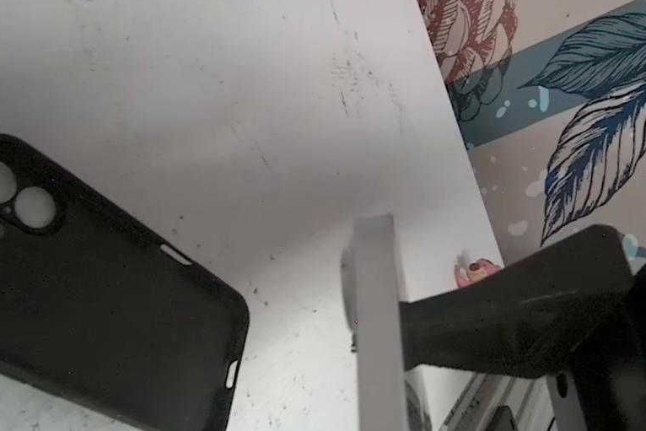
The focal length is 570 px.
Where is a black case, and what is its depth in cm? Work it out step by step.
Position in the image: (64, 290)
Endpoints: (38, 388), (113, 203)
Apparent size = √((113 − 38)² + (388 − 203)²) = 200 px
Real size ≈ 7.7 cm
Depth = focal length × real size / apparent size = 570 × 7.7 / 200 = 21.9 cm
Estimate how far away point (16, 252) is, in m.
0.22
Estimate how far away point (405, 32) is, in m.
0.63
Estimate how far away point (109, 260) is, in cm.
24.9
